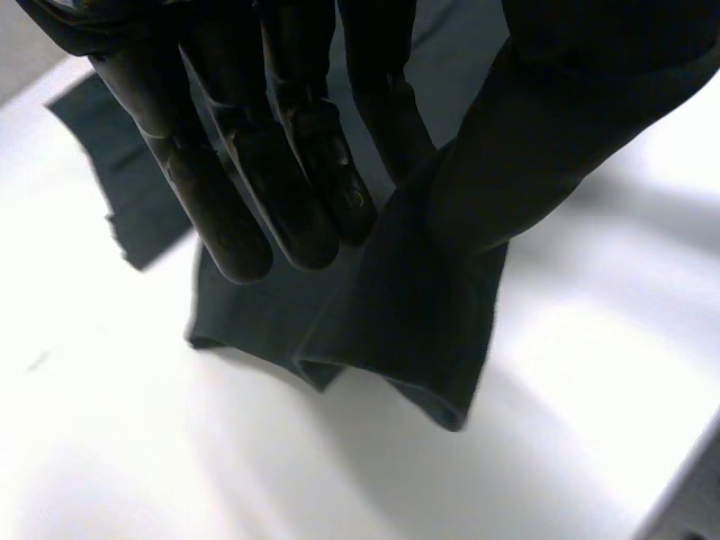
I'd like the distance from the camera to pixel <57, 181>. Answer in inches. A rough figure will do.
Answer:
20 in
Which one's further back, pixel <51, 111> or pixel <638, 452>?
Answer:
pixel <51, 111>
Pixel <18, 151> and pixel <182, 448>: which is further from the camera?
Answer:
pixel <18, 151>
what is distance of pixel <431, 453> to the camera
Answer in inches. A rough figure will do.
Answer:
10 in
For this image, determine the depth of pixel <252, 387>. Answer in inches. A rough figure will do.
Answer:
12 in
